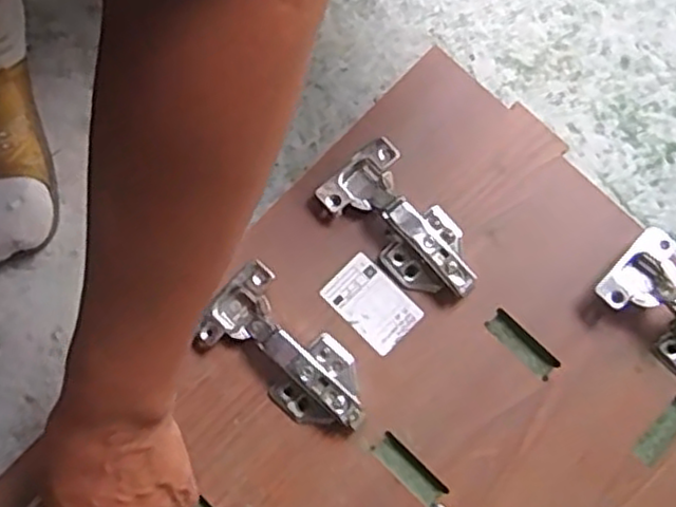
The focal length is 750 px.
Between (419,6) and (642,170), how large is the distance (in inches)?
7.88

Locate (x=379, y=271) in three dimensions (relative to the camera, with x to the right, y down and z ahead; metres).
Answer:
(0.028, 0.012, 0.496)

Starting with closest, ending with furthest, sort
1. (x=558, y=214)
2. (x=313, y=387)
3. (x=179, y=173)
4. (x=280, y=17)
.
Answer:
(x=280, y=17)
(x=179, y=173)
(x=313, y=387)
(x=558, y=214)

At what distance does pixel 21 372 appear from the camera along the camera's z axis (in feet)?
1.618

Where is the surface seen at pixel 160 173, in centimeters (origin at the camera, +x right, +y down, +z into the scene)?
(-6.1, -2.7, 25.4)

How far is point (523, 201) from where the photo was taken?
1.663ft

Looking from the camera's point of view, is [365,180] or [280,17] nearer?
[280,17]

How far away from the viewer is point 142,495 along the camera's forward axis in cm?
37.6

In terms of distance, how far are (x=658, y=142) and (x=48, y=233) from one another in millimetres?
430

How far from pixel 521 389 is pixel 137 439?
0.824 feet

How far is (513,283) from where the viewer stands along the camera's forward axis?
0.498 metres

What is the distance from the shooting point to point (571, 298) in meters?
0.492

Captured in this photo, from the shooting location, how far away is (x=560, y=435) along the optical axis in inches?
18.93

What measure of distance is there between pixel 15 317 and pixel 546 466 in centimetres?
36.3

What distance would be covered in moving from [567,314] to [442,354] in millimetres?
86

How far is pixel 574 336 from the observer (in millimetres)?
488

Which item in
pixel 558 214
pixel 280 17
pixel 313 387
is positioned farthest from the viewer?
pixel 558 214

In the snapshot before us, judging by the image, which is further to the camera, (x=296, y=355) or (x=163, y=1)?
(x=296, y=355)

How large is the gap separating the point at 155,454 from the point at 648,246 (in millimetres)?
327

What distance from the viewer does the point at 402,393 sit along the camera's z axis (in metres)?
0.484

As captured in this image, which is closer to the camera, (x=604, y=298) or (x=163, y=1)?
(x=163, y=1)

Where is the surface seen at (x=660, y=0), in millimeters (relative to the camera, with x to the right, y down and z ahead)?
(240, -188, 559)

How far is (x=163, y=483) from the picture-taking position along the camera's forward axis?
1.257 feet
